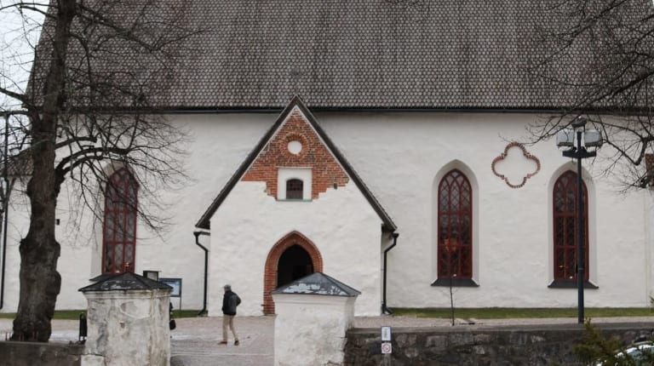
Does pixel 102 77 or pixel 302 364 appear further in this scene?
pixel 102 77

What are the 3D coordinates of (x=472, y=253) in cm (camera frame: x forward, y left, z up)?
(2722, -455, -220)

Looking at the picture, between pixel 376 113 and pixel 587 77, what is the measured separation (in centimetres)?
1176

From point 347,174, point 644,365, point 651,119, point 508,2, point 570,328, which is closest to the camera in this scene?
point 644,365

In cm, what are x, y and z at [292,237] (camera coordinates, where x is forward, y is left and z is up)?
(2488, 99, -155)

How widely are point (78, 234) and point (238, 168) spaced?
20.6 feet

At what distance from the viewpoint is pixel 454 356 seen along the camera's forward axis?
12633mm

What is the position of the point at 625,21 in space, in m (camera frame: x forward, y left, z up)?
(19.55, -6.72, 3.63)

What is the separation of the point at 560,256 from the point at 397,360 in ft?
51.6

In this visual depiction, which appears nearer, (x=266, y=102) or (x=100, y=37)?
(x=100, y=37)

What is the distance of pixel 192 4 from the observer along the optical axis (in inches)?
1197

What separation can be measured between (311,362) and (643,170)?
1723 centimetres

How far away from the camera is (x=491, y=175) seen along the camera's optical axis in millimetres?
26953

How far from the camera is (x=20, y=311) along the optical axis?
15.5m

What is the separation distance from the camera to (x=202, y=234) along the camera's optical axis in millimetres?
26750

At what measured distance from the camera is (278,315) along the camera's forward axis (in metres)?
13.1

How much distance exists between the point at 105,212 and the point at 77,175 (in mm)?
4421

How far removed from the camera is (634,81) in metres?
13.1

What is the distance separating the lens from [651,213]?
2664 cm

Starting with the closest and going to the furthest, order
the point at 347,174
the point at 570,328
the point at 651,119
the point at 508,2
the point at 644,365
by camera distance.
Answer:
the point at 644,365 < the point at 570,328 < the point at 651,119 < the point at 347,174 < the point at 508,2

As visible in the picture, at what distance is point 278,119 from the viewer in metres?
24.8

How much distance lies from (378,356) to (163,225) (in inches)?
616

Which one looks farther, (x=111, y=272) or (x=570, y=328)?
(x=111, y=272)
